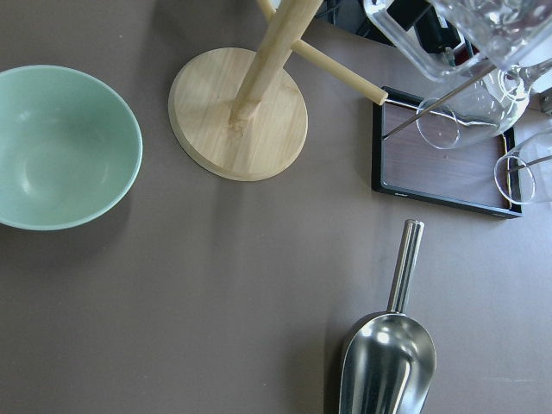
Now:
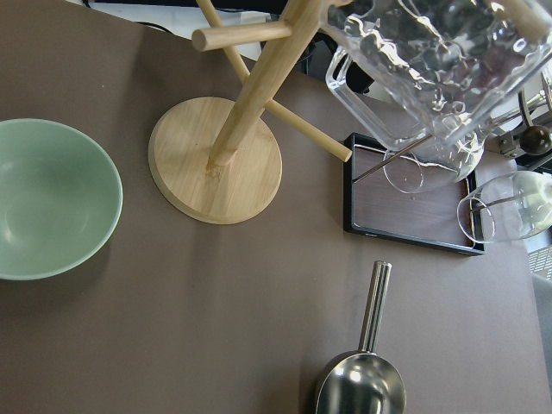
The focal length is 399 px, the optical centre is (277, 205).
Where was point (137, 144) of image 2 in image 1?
[157, 97]
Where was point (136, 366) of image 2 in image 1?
[160, 321]
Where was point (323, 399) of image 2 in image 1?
[349, 360]
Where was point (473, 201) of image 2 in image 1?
[512, 160]
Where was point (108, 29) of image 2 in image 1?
out of view
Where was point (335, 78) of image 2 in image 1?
[373, 3]
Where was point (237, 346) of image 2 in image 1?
[262, 304]
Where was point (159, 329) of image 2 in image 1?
[182, 286]
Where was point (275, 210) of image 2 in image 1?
[300, 168]
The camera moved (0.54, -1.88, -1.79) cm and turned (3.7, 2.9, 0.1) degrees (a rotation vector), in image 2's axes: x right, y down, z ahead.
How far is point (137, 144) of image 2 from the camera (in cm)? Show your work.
Match in image 1: (157, 97)
Lens distortion: small
Without the rotation = (157, 97) rotated by (-3.7, -2.9, -0.1) degrees = (136, 123)
Disparity in y = 123 - 144 = -21 px
Pixels from centre = 123 - 205 = -82 px
Depth = (focal length * move down - pixels from centre * move ahead) / disparity = (399 * (-1.88) - (-82) * (-1.79)) / (-21) = (-750.12 - 146.78) / (-21) = -896.9 / (-21) = 42.7 cm
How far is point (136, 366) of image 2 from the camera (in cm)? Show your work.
Match in image 1: (160, 321)
Lens distortion: small
Without the rotation = (160, 321) rotated by (-3.7, -2.9, -0.1) degrees = (135, 352)
Disparity in y = 352 - 366 = -14 px
Pixels from centre = 352 - 205 = 147 px
Depth = (focal length * move down - pixels from centre * move ahead) / disparity = (399 * (-1.88) - 147 * (-1.79)) / (-14) = (-750.12 - (-263.13)) / (-14) = -486.99 / (-14) = 34.8 cm
